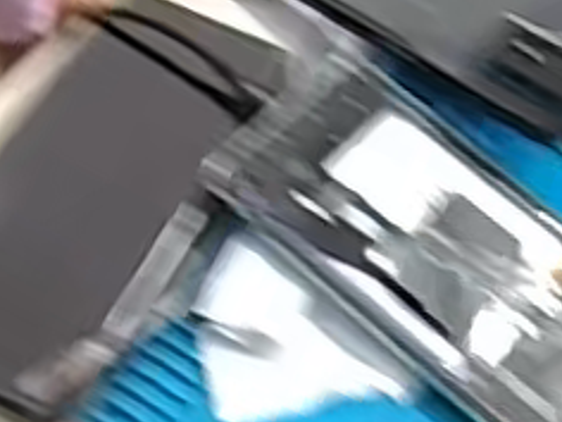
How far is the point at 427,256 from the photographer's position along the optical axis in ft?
1.41

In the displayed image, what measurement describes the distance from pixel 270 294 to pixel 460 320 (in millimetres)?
60

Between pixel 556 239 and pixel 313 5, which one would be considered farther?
pixel 313 5

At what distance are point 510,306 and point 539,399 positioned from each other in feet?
0.10

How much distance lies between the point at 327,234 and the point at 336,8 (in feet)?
0.34

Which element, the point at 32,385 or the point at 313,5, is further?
the point at 313,5

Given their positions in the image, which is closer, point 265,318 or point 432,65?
point 265,318

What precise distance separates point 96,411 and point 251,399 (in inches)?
1.82

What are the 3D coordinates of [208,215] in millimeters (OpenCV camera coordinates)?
(-24, 2, 446)

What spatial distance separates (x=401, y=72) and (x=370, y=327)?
0.341 ft

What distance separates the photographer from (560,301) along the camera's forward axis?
0.43 meters

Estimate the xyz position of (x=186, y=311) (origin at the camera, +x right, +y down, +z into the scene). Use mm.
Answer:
(-29, 31, 430)

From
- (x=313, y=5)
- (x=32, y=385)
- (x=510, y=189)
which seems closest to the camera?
(x=32, y=385)

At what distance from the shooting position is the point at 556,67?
17.96 inches

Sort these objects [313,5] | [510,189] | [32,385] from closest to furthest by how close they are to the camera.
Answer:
[32,385], [510,189], [313,5]

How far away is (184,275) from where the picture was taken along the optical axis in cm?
43.6

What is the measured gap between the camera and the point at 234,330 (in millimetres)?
423

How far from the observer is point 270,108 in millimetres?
458

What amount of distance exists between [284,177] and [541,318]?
3.67 inches

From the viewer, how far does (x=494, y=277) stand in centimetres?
43.0

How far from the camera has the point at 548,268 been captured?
435 millimetres

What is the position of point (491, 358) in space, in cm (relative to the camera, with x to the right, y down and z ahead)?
(6.4, 4.5, 41.3)

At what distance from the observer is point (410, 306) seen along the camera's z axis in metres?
0.42
